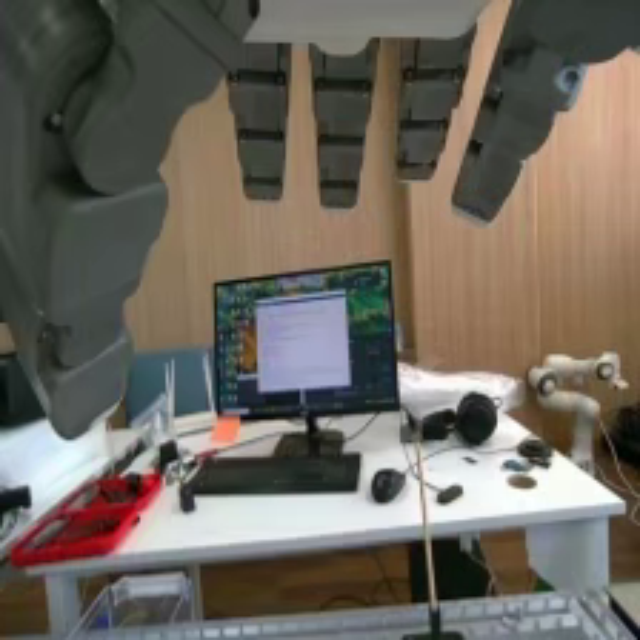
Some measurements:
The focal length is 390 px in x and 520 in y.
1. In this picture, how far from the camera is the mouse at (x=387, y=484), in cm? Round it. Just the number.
84
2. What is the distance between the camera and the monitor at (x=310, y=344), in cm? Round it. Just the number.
112
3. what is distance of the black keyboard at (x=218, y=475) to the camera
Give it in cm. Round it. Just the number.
100
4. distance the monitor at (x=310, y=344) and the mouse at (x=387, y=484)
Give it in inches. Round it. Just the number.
15
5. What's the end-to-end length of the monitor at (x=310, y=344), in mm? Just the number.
509
